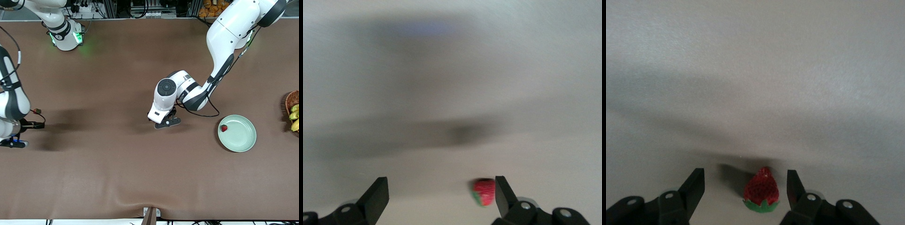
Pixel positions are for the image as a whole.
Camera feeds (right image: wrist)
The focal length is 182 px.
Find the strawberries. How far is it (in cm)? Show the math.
Position in the image: (762, 191)
Endpoints: (749, 208), (775, 180)
Span in pixels = sqrt((775 - 749)**2 + (208 - 180)**2) = 38 px
Physical span ~ 3.3 cm
Depth = focal length * physical span / span in pixels = 182 * 3.3 / 38 = 15.8 cm
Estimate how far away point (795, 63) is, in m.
0.159
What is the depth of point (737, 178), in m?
0.173
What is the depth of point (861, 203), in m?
0.180
